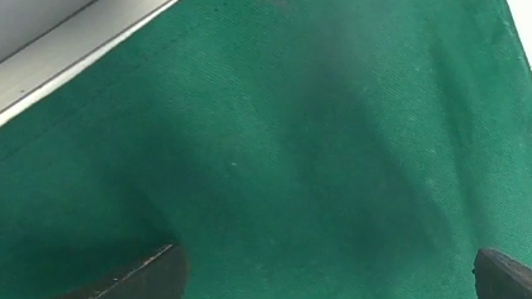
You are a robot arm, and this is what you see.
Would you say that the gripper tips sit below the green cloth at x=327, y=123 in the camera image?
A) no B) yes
B)
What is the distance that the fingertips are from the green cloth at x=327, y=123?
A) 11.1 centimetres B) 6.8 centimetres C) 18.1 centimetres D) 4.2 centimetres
D)
